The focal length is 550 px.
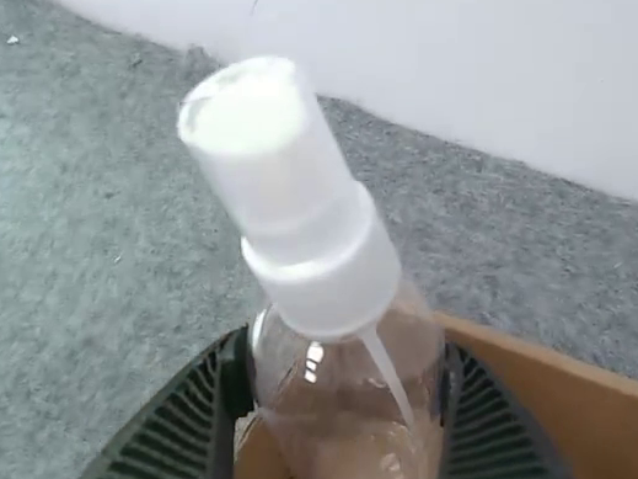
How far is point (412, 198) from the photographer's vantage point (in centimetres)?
31.3

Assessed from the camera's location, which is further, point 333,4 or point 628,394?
point 333,4

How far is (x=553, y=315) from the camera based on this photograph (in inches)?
9.98

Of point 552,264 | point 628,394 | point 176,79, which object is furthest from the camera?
point 176,79

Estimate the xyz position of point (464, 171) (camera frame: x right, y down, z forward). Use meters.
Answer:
(0.086, -0.040, 0.324)

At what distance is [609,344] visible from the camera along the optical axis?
0.798 feet

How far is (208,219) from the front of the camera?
0.292m

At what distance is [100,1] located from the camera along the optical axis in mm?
442

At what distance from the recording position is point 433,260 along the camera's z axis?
0.280 m

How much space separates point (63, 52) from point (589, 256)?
37.8 centimetres

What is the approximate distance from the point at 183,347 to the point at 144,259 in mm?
58

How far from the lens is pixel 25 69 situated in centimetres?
40.3

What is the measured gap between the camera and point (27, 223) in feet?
0.974

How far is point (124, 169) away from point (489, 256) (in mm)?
207

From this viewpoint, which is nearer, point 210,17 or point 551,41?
point 551,41

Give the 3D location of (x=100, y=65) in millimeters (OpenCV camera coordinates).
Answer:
(-151, -120, 395)

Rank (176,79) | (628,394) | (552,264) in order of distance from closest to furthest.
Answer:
(628,394) < (552,264) < (176,79)

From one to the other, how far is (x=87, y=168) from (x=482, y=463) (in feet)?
0.968

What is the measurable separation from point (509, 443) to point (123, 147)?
0.981 ft

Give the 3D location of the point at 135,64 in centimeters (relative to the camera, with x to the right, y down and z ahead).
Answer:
(-12.7, -12.2, 39.6)

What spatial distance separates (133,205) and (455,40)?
197 millimetres

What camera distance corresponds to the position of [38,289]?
26.7cm

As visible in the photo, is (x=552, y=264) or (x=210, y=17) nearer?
(x=552, y=264)
